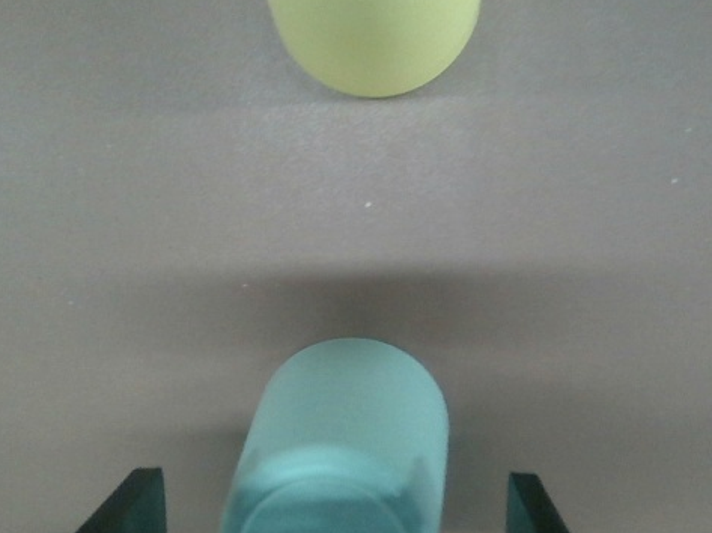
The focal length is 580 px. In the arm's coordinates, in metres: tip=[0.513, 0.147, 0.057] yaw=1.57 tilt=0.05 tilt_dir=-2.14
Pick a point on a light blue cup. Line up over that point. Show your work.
Light blue cup: pixel (331, 520)
Where the gripper would land: (341, 486)
Offset right in the picture: about 0.000 m
Offset up in the picture: about 0.003 m
Picture right, in the arm's axes = (cos(yaw), sin(yaw)) = (cos(1.57), sin(1.57)) = (0.001, 1.000)
Picture up, in the arm's axes = (-sin(yaw), cos(yaw)) = (-1.000, 0.001)
Move = offset right * picture right + offset up * picture up = 0.000 * (0.001, 1.000) + 0.003 * (-1.000, 0.001) = (-0.003, 0.000) m
New position = tip + move = (0.513, 0.147) + (-0.003, 0.000) = (0.510, 0.147) m
Distance to move = sqrt((-0.003)^2 + 0.000^2) = 0.003 m
Lined up before moving (within 0.02 m)? 0.003 < 0.02, so yes
